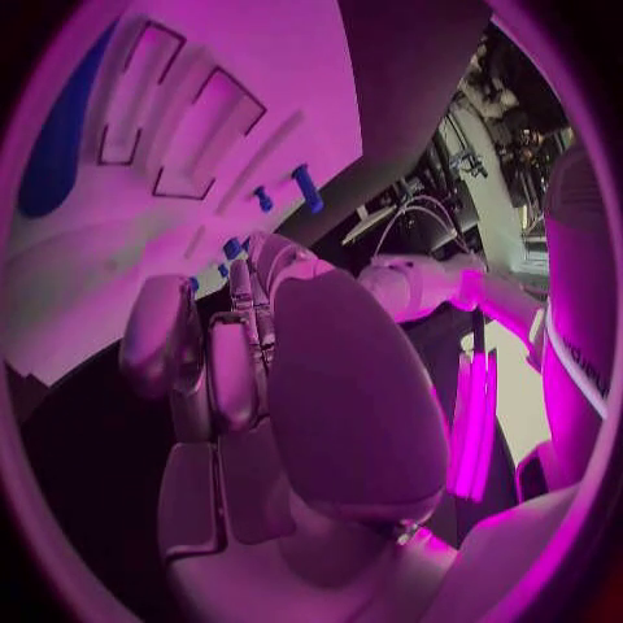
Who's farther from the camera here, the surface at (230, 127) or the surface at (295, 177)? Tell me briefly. The surface at (295, 177) lies farther out.
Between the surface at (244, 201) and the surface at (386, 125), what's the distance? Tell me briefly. Just about 209 millimetres.
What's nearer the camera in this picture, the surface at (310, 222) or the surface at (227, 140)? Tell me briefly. The surface at (227, 140) is the nearer one.
